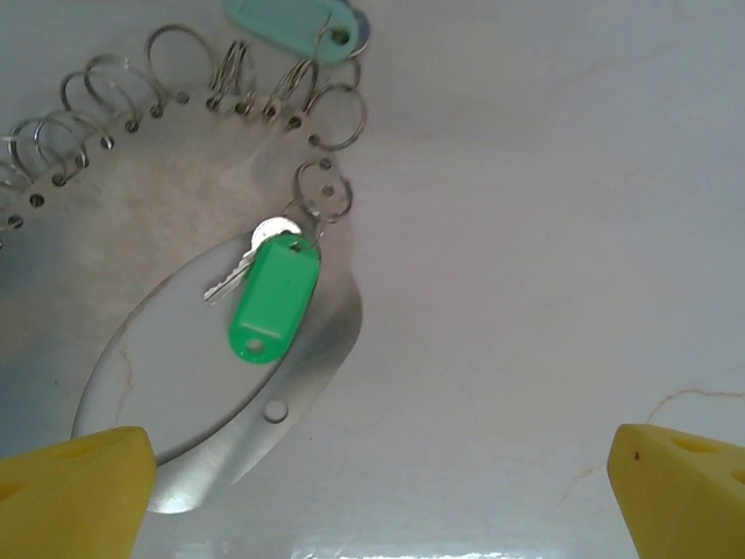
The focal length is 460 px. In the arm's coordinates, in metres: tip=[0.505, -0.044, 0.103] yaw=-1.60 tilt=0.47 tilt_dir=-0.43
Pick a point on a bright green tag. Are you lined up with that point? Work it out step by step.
Bright green tag: pixel (274, 301)
Spot straight below the gripper: (339, 367)
Offset right in the picture ≈ -0.024 m
Offset up in the picture ≈ 0.026 m
Picture right, in the arm's axes = (cos(yaw), sin(yaw)) = (cos(-1.60), sin(-1.60)) = (-0.029, -1.000)
Picture up, in the arm's axes = (-sin(yaw), cos(yaw)) = (1.000, -0.029)
Move = offset right × picture right + offset up × picture up = -0.024 × (-0.029, -1.000) + 0.026 × (1.000, -0.029) = (0.027, 0.023) m
Goal = tip + move = (0.505, -0.044) + (0.027, 0.023) = (0.532, -0.021) m
Distance to move = √(0.027² + 0.023²) = 0.035 m
Lined up (within 0.02 m)? 0.035 ≥ 0.02, so no
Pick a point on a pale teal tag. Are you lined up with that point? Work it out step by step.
Pale teal tag: pixel (291, 18)
Spot straight below the gripper: (339, 367)
Offset right in the picture ≈ -0.016 m
Offset up in the picture ≈ 0.125 m
Picture right, in the arm's axes = (cos(yaw), sin(yaw)) = (cos(-1.60), sin(-1.60)) = (-0.029, -1.000)
Picture up, in the arm's axes = (-sin(yaw), cos(yaw)) = (1.000, -0.029)
Move = offset right × picture right + offset up × picture up = -0.016 × (-0.029, -1.000) + 0.125 × (1.000, -0.029) = (0.125, 0.012) m
Goal = tip + move = (0.505, -0.044) + (0.125, 0.012) = (0.630, -0.032) m
Distance to move = √(0.125² + 0.012²) = 0.126 m
Lined up (within 0.02 m)? 0.126 ≥ 0.02, so no
